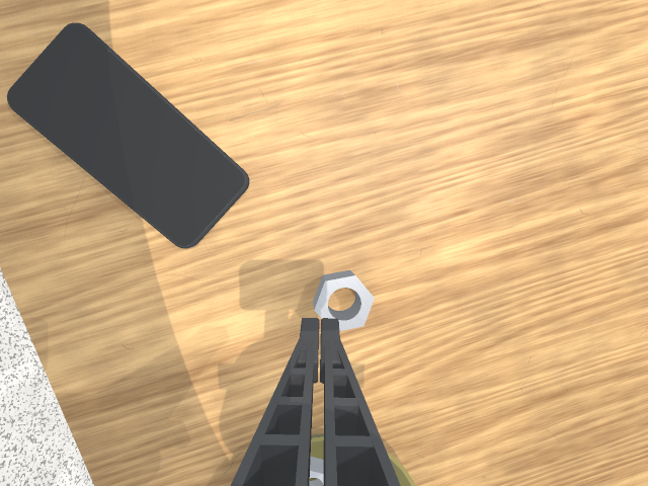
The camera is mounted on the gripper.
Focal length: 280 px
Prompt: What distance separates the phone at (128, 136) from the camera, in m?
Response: 0.190 m

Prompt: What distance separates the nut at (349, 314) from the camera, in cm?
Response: 21.3 cm

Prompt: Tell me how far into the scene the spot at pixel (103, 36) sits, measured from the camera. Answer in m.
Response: 0.189 m

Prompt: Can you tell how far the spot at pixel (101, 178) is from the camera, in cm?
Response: 19.1 cm

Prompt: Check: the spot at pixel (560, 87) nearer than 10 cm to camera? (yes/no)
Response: no

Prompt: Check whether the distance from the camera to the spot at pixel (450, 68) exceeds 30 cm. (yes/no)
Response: no

